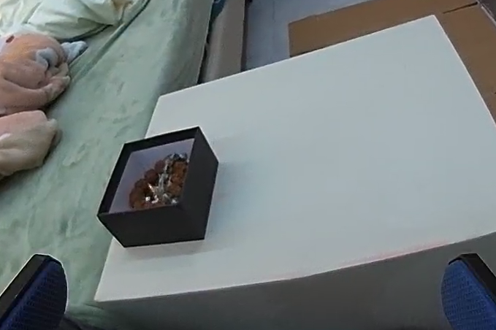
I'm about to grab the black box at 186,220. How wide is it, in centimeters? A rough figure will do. 13 cm.
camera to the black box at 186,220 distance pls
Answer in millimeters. 435 mm.
